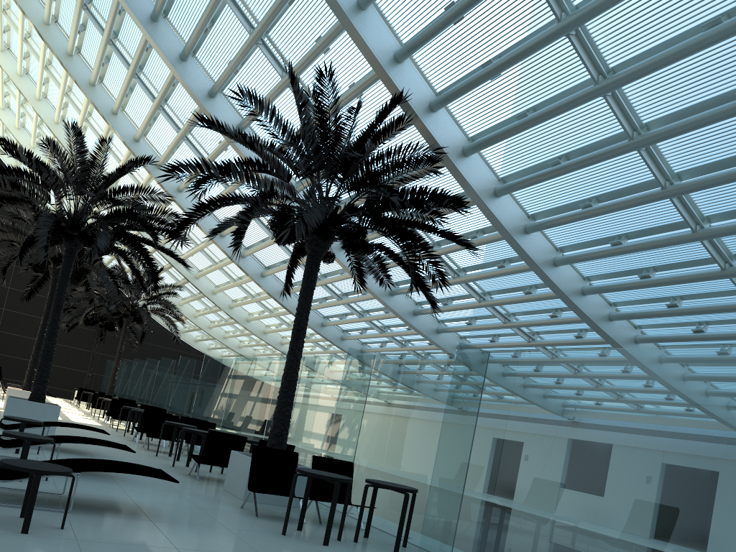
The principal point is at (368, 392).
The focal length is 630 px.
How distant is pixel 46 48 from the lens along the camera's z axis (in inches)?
781

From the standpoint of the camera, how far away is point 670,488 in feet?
17.9

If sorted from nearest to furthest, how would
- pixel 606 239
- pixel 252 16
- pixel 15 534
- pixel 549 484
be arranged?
pixel 15 534 → pixel 549 484 → pixel 606 239 → pixel 252 16

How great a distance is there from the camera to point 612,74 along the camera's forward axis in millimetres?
8601

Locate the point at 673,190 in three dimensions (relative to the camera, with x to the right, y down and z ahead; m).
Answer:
(4.49, -2.97, 9.20)

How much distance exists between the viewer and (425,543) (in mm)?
7504

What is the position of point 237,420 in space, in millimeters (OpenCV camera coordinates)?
(-3140, 679, 15084)

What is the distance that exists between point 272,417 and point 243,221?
483 centimetres

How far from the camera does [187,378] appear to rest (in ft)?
65.8

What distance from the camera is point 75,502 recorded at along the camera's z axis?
21.9 feet

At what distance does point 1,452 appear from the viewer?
9299 mm

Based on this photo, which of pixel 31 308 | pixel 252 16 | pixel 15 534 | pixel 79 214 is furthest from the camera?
pixel 31 308

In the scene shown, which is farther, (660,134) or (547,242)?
(547,242)

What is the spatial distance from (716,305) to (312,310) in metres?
13.8

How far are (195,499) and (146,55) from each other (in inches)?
521

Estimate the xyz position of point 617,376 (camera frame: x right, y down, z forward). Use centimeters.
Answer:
(245, -16, 616)

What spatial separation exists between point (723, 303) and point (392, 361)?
6106 mm

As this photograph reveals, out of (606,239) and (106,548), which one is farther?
(606,239)

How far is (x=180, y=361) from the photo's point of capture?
19950 mm

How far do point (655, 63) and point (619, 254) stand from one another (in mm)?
3750

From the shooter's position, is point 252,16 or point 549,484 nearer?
point 549,484

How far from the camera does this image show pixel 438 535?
7597mm

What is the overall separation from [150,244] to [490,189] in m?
7.90
